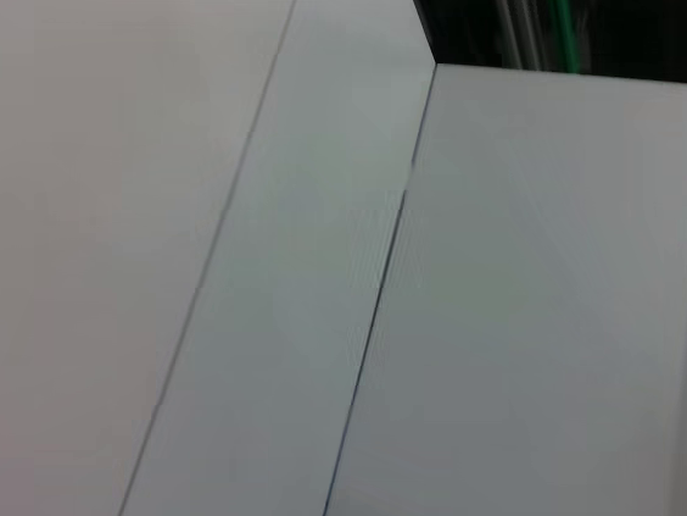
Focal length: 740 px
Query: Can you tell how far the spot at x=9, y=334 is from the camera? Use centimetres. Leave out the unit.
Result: 47.4
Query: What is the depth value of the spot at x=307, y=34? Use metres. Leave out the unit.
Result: 0.810
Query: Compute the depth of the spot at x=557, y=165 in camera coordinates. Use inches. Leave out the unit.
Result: 42.6
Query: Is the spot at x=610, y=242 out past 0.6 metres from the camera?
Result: Yep.
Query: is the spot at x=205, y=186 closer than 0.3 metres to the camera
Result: Nope.
